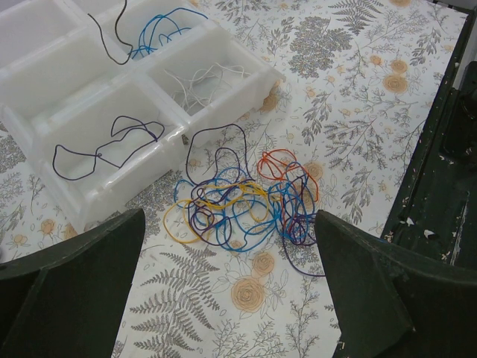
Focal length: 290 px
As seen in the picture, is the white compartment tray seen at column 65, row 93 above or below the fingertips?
Above.
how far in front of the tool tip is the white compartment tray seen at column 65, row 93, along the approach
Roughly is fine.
13 in.
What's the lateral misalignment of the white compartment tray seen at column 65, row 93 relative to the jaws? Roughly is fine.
11 in to the left.
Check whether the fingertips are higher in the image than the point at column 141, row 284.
Yes.
